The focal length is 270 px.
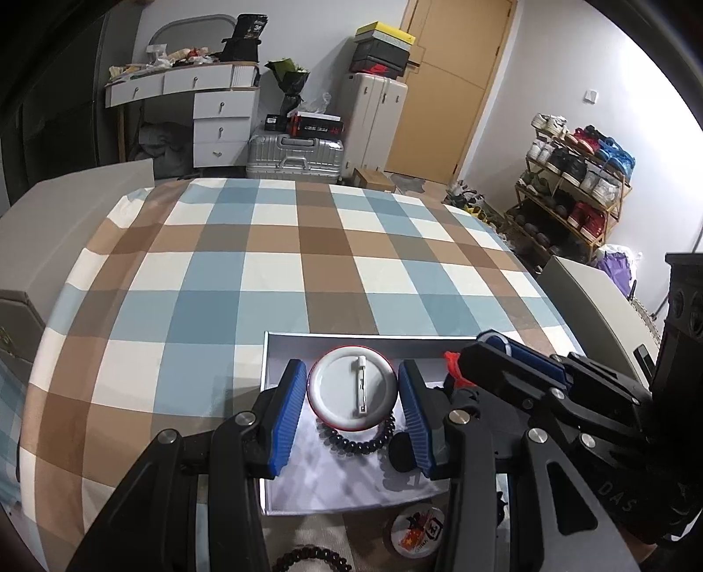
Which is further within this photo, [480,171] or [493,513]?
[480,171]

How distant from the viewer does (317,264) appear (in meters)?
0.30

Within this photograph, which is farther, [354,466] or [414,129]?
[414,129]

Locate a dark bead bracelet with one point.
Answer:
(308, 559)

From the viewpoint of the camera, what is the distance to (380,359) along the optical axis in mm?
125

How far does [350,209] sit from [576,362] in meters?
0.38

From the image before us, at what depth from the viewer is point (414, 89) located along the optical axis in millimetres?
1534

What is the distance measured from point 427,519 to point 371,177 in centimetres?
144.9

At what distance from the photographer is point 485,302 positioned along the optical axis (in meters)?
0.32

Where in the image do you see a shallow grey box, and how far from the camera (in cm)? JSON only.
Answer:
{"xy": [281, 348], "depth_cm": 14.8}

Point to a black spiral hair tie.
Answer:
(358, 446)

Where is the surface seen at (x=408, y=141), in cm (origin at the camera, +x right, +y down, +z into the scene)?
(45.1, -127.7, 187.0)

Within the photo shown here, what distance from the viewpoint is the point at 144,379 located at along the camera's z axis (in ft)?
0.51

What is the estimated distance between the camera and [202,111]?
3.315 feet

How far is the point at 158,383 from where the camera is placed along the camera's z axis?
0.16 meters

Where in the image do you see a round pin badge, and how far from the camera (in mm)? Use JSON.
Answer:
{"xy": [352, 390], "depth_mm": 117}

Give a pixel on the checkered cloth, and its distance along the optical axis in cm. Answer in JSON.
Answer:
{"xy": [286, 247], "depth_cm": 30.9}

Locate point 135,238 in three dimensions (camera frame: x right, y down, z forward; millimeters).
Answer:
(-280, -81, 261)

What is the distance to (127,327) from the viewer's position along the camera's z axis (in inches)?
7.11

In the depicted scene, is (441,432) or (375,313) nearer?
(441,432)

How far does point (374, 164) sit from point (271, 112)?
0.81m

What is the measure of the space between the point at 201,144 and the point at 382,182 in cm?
105.1
